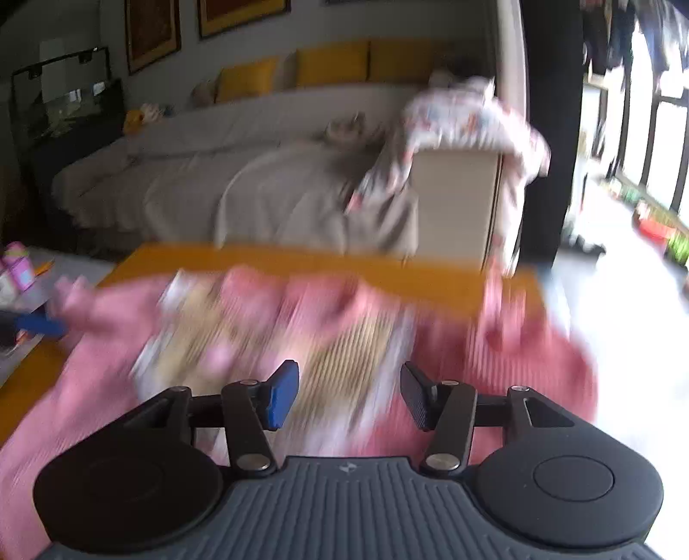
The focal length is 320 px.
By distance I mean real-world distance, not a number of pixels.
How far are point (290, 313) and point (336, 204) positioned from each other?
2.142 feet

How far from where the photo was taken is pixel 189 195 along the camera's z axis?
3.548 feet

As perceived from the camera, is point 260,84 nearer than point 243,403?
No

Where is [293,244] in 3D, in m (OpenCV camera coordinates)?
(-0.171, -0.151, 0.993)

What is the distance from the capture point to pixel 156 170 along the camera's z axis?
55.84 inches

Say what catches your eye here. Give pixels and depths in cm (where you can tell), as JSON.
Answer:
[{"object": "beige patterned panel", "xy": [345, 366], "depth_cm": 23.2}, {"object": "floral blanket", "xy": [470, 121], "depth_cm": 61.9}, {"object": "orange wooden table", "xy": [388, 267], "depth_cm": 36.3}, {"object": "sofa", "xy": [259, 181], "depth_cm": 99.2}, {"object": "pink knit garment", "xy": [508, 371]}]

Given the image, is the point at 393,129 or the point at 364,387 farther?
the point at 393,129

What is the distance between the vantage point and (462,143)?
646 millimetres

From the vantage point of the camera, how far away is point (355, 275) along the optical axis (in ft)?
1.165

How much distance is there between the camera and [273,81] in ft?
4.823

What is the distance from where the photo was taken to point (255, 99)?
1.450 meters

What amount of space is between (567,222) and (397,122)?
3.865 ft

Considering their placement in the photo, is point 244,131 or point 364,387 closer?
point 364,387

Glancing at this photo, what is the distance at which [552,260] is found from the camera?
1.252 meters

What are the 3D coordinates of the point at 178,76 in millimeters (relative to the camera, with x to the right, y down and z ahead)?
(-1181, -1503, 1620)

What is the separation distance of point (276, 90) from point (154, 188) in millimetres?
855

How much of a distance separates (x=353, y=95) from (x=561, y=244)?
124.5 centimetres

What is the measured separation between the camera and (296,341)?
0.828 feet
